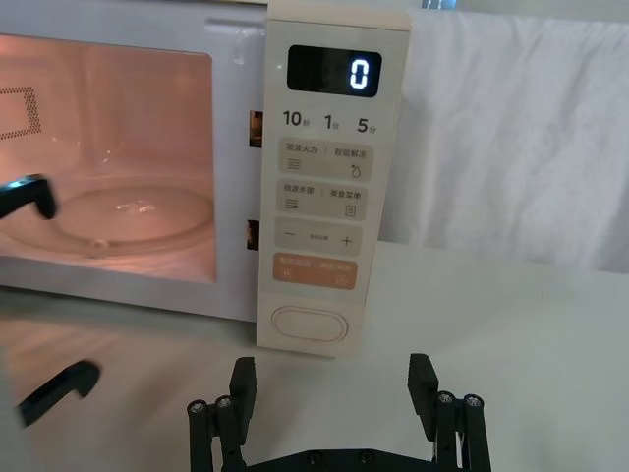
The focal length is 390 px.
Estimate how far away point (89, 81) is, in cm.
52.6
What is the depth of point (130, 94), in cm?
54.1
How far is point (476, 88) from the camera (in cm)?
53.2
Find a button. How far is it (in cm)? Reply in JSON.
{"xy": [308, 324], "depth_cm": 29.2}
